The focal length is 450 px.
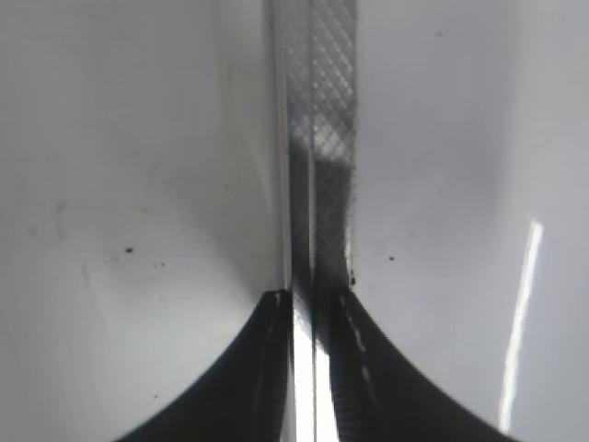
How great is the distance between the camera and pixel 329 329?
11.6cm

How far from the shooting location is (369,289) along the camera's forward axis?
12.9 cm

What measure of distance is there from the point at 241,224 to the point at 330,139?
0.035 m

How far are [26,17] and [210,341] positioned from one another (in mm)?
96

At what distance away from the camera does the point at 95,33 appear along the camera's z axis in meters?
0.105

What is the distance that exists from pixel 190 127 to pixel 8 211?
0.166 feet

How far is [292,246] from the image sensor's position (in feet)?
0.394

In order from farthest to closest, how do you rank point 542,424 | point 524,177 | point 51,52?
point 542,424 > point 524,177 > point 51,52

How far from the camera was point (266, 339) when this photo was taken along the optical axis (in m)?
0.091

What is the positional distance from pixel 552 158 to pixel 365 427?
96 mm

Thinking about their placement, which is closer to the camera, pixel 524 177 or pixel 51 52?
pixel 51 52

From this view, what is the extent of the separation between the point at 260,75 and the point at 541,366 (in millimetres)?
130

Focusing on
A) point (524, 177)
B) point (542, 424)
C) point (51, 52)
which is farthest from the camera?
point (542, 424)

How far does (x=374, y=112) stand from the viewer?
0.368 feet

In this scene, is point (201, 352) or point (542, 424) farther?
point (542, 424)

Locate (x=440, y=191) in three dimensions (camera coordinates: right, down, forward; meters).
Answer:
(0.039, -0.004, 0.122)

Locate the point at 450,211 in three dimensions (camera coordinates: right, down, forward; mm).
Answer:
(43, 1, 125)

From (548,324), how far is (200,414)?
12.3cm

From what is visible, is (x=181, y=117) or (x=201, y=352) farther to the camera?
(x=201, y=352)

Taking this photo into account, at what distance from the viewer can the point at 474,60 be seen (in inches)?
4.42

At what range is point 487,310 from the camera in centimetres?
13.9

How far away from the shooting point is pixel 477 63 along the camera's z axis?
0.113 m

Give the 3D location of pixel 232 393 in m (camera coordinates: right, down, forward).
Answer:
(-0.010, 0.030, 0.073)
